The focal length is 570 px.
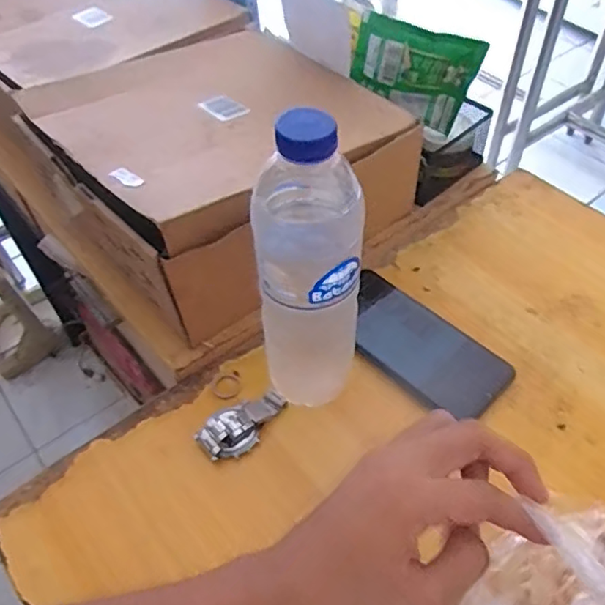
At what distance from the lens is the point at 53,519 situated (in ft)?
1.269

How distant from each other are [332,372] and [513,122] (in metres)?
1.371

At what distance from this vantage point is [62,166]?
459 millimetres

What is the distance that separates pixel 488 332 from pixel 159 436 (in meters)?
0.280

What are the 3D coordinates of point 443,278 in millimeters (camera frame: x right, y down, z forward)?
(130, -21, 518)

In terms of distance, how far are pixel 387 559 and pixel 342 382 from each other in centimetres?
20.7

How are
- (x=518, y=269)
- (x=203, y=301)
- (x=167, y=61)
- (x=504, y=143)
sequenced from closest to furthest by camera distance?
(x=203, y=301), (x=518, y=269), (x=167, y=61), (x=504, y=143)

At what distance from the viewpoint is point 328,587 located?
9.42 inches

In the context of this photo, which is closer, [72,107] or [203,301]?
[203,301]

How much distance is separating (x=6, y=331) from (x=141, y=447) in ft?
3.714

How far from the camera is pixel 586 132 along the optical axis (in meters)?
1.823

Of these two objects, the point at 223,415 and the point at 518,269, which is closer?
the point at 223,415

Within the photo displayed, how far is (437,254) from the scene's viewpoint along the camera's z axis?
1.765ft

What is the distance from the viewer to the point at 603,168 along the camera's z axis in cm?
174.6

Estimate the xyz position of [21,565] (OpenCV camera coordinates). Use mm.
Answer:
(-179, 169, 368)

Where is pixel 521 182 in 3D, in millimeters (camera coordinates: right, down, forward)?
(234, -127, 602)

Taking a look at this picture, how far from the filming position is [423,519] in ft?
0.785

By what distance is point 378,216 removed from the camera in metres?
0.530

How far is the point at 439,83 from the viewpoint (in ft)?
1.748

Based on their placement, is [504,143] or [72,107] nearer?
[72,107]

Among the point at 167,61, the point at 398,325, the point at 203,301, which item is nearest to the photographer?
the point at 203,301

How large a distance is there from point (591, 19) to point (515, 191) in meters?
2.139

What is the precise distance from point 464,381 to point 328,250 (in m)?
0.191
